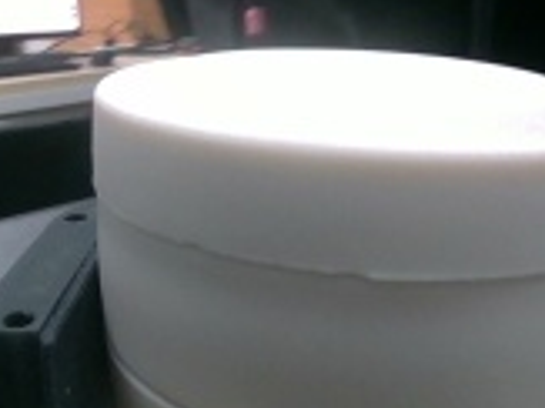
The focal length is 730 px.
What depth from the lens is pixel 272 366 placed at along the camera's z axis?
63 mm

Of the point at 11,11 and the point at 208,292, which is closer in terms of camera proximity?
the point at 208,292

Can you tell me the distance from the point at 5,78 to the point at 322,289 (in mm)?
1699

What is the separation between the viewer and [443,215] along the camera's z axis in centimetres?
5.7

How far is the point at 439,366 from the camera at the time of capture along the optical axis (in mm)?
61

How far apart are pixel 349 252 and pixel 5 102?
5.272 ft

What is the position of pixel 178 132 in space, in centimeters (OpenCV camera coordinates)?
(-0.8, -0.6, 6.0)

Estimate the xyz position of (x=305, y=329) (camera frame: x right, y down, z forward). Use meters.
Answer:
(0.003, 0.010, 0.061)

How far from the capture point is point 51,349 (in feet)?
0.232

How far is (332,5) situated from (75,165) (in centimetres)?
82.2

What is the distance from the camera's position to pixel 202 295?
0.064m

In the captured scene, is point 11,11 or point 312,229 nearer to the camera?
point 312,229

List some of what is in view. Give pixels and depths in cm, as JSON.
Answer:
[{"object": "white lid", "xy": [372, 155], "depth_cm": 5.6}]

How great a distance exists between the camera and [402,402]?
0.062 metres

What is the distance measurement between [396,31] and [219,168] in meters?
1.513

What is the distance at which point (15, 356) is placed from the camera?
71 mm

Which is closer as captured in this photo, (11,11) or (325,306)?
(325,306)

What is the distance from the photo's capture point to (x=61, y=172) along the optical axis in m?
1.044
